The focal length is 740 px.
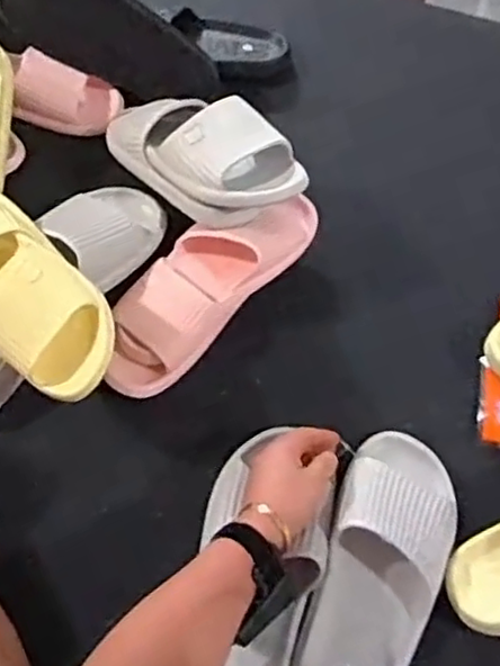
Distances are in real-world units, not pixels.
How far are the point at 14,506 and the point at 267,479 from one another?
276 mm

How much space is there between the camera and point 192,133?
0.743 m

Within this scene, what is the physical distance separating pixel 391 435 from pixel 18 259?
1.314ft

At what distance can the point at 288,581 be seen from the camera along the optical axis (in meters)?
0.668

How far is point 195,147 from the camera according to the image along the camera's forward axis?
2.431 ft

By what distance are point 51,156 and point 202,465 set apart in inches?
16.54

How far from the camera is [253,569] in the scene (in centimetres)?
58.0

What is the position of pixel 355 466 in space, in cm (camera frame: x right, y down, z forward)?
(9.8, 12.6, 70.3)

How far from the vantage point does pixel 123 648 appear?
0.457 m

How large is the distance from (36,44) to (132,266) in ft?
1.149

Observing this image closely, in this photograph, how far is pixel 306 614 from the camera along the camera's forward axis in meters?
0.659

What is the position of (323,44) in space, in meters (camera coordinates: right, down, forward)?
(0.101, -0.399, 1.025)

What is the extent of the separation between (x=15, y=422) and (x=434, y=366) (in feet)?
1.456

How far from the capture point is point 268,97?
1.034 meters

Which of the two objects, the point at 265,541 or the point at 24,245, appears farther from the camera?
the point at 24,245

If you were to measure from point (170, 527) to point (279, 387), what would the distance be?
0.603 feet

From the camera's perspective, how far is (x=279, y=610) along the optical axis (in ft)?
2.141

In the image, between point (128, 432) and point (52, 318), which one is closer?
point (52, 318)

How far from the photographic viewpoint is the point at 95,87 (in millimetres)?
930

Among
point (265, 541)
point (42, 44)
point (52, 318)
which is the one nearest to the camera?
point (265, 541)

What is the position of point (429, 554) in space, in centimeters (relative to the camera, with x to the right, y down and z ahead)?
(15.7, 19.4, 66.0)

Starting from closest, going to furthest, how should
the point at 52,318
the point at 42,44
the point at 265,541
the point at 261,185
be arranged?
the point at 265,541 → the point at 52,318 → the point at 261,185 → the point at 42,44

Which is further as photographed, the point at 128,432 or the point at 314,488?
the point at 128,432
